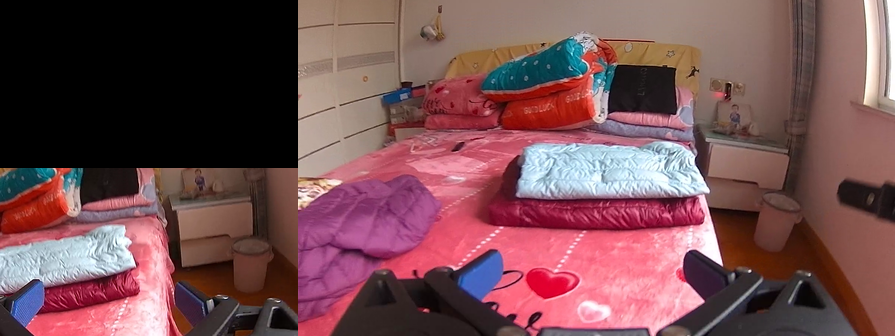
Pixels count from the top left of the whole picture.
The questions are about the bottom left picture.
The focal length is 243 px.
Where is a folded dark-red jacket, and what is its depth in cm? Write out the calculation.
Pixel: (91, 291)
Opposite edges: (86, 282), (92, 306)
Span in pixels = √((92 - 86)² + (306 - 282)²) = 25 px
Actual span ≈ 6.4 cm
Distance from the camera = focal length · actual span / span in pixels = 243 · 6.4 / 25 = 62.2 cm
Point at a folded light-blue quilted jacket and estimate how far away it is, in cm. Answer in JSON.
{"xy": [58, 262], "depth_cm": 62.3}
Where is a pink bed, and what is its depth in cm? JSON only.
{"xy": [139, 312], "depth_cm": 54.8}
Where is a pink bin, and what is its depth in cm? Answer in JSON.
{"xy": [250, 268], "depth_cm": 114.6}
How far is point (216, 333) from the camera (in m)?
0.068
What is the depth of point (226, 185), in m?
1.745
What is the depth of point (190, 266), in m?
1.606
